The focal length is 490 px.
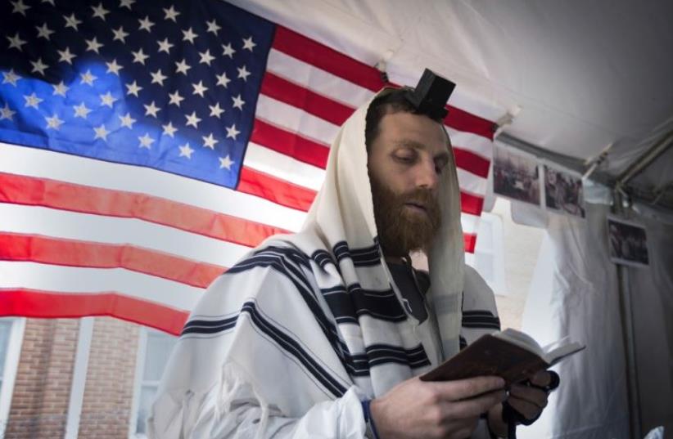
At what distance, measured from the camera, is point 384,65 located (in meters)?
2.58

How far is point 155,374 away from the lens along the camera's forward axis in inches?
91.2

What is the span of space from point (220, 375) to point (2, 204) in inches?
45.9

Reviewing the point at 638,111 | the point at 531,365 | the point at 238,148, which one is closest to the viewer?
the point at 531,365

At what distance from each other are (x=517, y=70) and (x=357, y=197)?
5.44ft

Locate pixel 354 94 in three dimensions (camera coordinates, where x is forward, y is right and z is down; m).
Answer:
(2.50, 0.09, -0.63)

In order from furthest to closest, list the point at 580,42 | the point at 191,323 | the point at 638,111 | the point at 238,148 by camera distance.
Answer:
the point at 638,111, the point at 580,42, the point at 238,148, the point at 191,323

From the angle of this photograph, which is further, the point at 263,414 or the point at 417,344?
the point at 417,344

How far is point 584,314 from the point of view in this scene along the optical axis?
3.13 m

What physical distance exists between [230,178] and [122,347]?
1.26 m

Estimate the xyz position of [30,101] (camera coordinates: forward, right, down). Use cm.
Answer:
(177, -110, -42)

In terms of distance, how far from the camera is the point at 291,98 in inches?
90.7

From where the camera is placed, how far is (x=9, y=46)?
1753 millimetres

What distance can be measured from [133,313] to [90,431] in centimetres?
63

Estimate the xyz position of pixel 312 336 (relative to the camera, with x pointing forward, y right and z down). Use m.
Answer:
(1.23, -0.06, 0.29)

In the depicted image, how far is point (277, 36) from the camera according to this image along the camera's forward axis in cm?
230

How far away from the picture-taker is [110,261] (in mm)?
1847

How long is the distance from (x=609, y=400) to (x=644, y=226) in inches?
54.5

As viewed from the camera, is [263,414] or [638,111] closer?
[263,414]

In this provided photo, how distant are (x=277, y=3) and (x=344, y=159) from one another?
99 cm

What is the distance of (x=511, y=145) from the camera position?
310 centimetres

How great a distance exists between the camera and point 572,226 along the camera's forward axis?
3.27 meters

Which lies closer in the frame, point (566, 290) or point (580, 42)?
point (580, 42)
